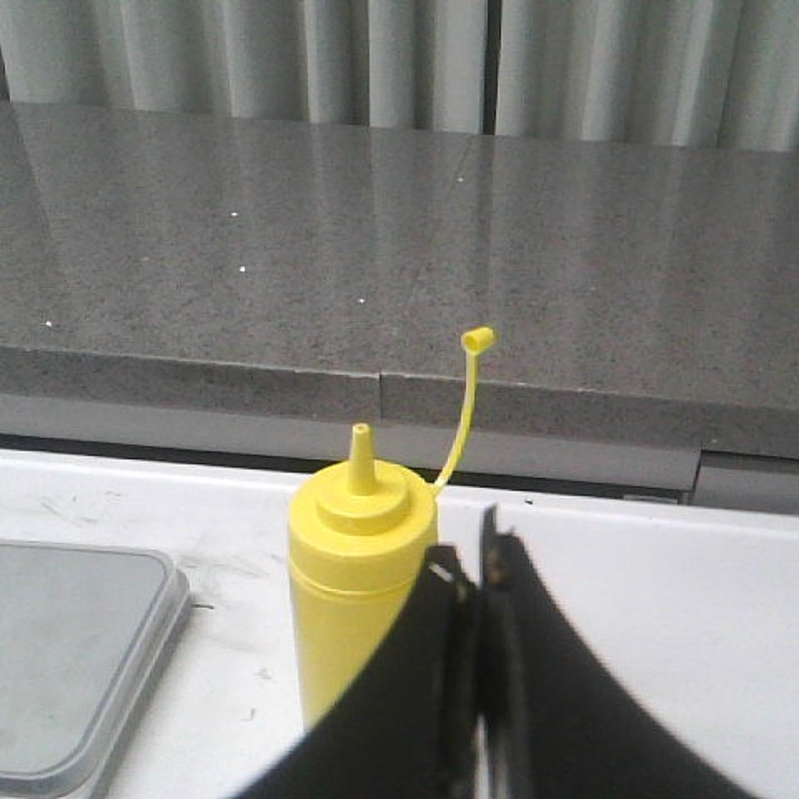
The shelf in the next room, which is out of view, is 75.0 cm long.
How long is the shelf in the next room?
The shelf in the next room is 75.0 cm long.
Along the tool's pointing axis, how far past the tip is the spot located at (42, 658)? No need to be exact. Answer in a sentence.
Depth-wise, along the approach, the spot located at (42, 658) lies in front of the fingers by 9 inches.
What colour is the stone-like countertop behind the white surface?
Dark grey with speckles
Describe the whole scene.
A yellow squeeze bottle with its nozzle cap hanging open on a strap stands on a white surface, with the dark jaws of a gripper in front of it. A flat grey object with rounded corners and a clear rim lies to the left. Behind them is a speckled grey countertop, with pale vertical folds like a curtain at the back.
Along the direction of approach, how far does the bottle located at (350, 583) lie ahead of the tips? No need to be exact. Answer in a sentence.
Only counting the approach direction, the bottle located at (350, 583) is forward of the fingertip plane by 7 inches.
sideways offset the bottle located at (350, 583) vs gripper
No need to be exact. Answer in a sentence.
I need to move sideways to line up with the bottle located at (350, 583), and the move is 2 inches to the left.
